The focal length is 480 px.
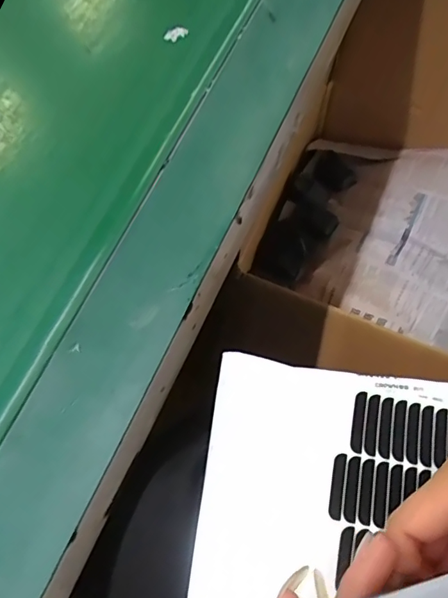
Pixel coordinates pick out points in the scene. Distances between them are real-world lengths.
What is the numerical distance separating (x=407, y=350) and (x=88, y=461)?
0.455 meters

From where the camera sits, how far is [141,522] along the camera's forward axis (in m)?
0.265

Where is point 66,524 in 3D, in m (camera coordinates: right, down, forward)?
(-0.074, 0.108, 0.222)

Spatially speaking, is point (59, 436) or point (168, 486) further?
point (168, 486)

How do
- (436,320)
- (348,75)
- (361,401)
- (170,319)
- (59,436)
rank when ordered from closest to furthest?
1. (59,436)
2. (170,319)
3. (361,401)
4. (436,320)
5. (348,75)

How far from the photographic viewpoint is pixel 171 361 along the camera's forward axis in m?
0.278

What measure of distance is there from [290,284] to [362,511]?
0.464 m

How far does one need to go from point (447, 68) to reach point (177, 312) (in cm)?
66.0

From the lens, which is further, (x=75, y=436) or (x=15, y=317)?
(x=15, y=317)

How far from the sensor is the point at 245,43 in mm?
338

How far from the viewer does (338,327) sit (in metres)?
0.603

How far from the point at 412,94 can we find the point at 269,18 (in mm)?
517

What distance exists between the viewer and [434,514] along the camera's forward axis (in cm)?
19.0

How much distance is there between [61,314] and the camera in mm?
262

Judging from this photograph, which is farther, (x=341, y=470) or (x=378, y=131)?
(x=378, y=131)

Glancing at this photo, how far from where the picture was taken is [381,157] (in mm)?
799

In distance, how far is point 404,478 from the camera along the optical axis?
0.276 metres

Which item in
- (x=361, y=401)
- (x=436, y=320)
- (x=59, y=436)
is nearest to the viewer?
(x=59, y=436)

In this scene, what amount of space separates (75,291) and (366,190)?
61.1 centimetres

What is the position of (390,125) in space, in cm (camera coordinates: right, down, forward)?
(28.2, -28.5, 82.0)

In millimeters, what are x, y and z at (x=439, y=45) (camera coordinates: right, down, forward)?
(301, -347, 682)

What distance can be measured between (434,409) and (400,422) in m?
0.025

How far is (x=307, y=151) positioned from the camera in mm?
807
